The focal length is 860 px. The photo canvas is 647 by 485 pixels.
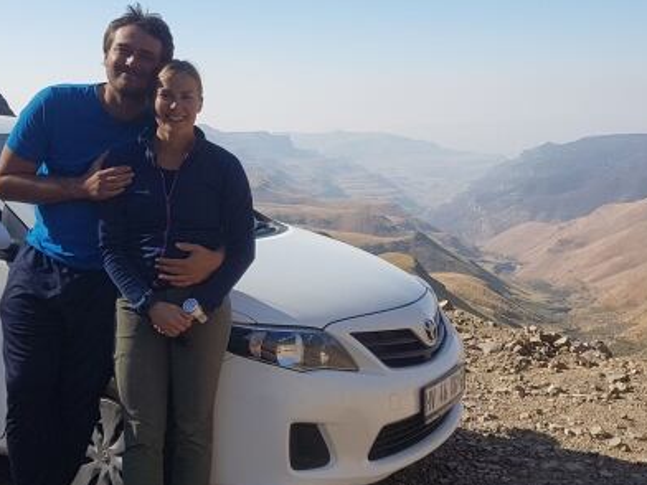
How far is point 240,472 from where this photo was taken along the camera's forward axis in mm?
3384

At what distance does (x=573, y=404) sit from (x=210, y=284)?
413cm

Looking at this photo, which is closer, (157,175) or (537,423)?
(157,175)

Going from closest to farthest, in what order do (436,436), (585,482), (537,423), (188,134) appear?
(188,134)
(436,436)
(585,482)
(537,423)

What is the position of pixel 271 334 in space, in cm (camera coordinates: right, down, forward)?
(-20, 35, 335)

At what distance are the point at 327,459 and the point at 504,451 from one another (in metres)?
2.00

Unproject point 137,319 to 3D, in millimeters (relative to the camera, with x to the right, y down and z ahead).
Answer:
(-631, 263, 3021)

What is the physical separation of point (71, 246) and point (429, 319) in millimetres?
1580

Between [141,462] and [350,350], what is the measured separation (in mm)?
890

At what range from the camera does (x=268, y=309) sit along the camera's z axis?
11.2 feet

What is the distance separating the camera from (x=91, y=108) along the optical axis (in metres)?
3.20

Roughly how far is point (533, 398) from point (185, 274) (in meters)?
4.23

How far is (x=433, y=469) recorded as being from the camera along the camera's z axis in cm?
462

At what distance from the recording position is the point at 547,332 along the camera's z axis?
8.62m

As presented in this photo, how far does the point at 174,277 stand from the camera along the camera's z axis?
9.68 ft

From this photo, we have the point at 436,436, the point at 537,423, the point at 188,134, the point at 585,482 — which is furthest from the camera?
the point at 537,423

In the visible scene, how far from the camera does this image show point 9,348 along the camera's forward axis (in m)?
3.22

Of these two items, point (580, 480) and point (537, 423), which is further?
point (537, 423)

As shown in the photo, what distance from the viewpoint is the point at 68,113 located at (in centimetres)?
318

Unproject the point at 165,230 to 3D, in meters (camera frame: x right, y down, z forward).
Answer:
(-0.53, -0.04, 3.00)

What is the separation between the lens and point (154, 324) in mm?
2969

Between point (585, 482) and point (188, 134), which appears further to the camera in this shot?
point (585, 482)

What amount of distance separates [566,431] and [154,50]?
12.4ft
